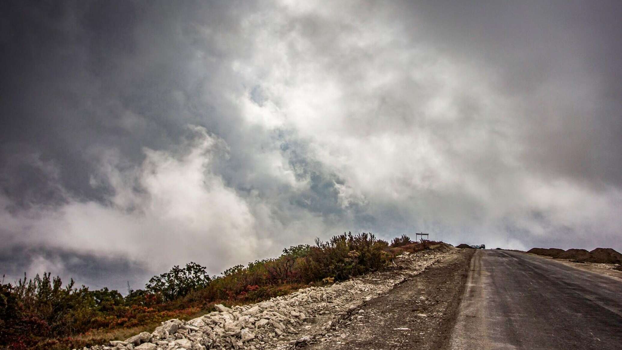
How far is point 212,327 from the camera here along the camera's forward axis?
6754 mm

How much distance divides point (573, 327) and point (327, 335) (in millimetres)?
4855

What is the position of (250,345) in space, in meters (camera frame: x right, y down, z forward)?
(-1.19, 3.35, 6.20)

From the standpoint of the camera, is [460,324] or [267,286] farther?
[267,286]

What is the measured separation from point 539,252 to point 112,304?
46.6 metres

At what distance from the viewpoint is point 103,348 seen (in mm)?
6062

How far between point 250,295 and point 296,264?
4830 millimetres

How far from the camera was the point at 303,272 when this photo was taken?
13.5 m

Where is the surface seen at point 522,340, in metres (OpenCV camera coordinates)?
(3.72, 2.90, 5.55)

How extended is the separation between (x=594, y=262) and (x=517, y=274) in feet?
46.2

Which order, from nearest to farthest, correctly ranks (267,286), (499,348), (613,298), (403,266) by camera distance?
(499,348), (613,298), (267,286), (403,266)

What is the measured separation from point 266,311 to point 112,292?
7953 mm

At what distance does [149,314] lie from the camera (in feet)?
32.5

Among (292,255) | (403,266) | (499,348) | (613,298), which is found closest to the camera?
(499,348)

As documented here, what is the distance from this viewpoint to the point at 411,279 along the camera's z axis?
1223 cm

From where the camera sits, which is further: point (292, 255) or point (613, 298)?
point (292, 255)

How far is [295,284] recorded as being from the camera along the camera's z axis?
40.5ft

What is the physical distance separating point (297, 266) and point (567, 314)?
1014cm

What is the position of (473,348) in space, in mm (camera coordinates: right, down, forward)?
(2652, 2826, 5164)

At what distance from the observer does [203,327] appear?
261 inches

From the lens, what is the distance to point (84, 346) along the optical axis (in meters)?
6.79

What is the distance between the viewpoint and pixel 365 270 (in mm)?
13703
